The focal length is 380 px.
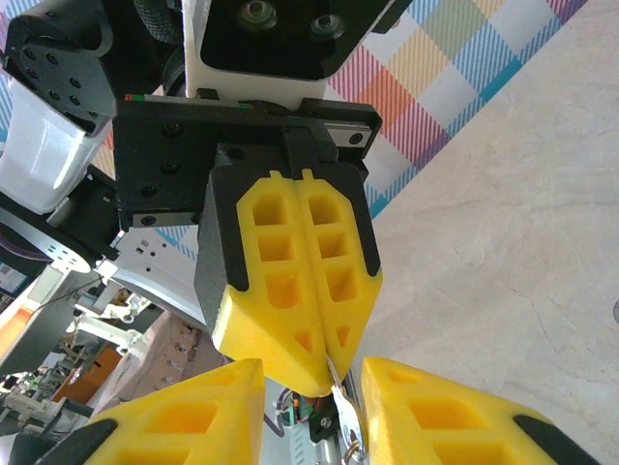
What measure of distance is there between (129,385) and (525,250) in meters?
0.69

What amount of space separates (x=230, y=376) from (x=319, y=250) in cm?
4.5

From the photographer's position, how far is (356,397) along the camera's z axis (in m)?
0.47

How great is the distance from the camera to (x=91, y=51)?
0.18 meters

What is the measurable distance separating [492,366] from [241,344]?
336 millimetres

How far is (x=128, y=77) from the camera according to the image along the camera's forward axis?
19.7cm

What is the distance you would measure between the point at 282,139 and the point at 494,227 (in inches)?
16.47

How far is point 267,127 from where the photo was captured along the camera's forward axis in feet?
0.40

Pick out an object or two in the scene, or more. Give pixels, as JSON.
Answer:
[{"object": "key", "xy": [340, 399]}]

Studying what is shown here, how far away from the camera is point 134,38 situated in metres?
0.19

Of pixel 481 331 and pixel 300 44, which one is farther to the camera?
pixel 481 331

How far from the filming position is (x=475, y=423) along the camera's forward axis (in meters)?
0.06

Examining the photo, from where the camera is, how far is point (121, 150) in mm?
114

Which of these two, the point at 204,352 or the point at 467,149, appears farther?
the point at 204,352

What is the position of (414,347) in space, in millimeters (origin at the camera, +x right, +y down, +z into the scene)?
(131, 136, 454)

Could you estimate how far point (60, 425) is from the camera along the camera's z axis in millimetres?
2284

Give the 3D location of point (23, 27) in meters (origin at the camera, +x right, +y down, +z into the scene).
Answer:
(-0.138, -0.101, 0.185)

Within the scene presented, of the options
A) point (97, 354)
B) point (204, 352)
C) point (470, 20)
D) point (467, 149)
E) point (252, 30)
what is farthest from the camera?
point (97, 354)
